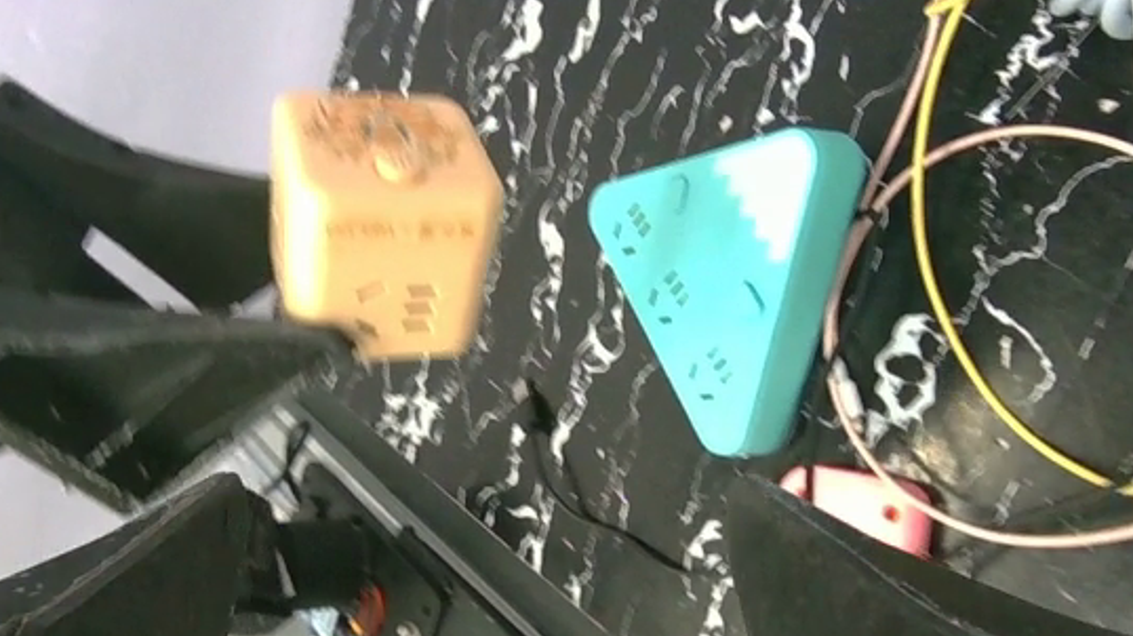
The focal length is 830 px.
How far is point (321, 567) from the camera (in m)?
0.544
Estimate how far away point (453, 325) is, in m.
0.235
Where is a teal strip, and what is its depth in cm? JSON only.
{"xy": [729, 283], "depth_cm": 34.1}
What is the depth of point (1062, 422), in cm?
28.2
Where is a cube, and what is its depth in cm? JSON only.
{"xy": [386, 226], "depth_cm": 20.5}
